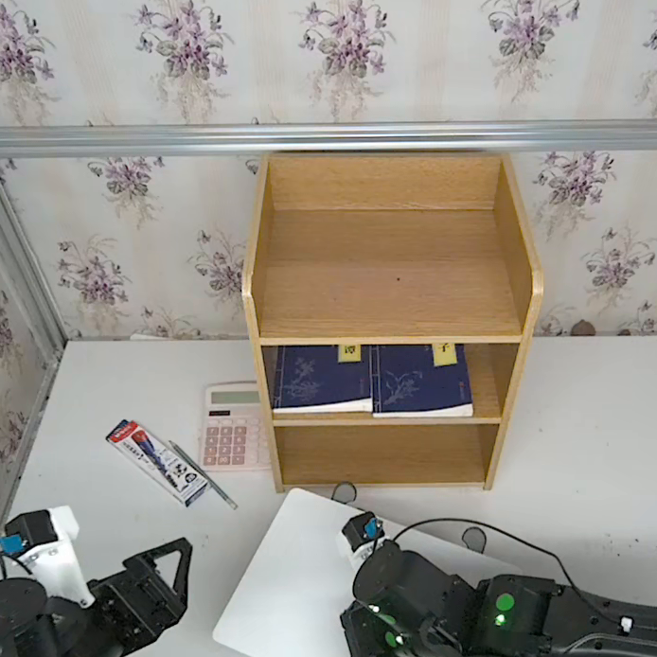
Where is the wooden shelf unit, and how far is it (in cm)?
(393, 301), 82.5 cm
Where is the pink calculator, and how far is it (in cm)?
(236, 435), 107.6 cm
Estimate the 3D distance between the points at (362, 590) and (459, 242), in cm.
49.5
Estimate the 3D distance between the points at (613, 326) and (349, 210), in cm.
59.1
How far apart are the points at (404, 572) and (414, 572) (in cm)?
0.8
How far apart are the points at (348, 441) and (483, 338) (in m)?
0.342
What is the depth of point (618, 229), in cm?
112.8
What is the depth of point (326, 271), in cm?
85.5
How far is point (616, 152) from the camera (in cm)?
102.4
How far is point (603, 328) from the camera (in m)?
1.261
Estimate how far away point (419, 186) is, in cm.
91.7
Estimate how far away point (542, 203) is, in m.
1.086
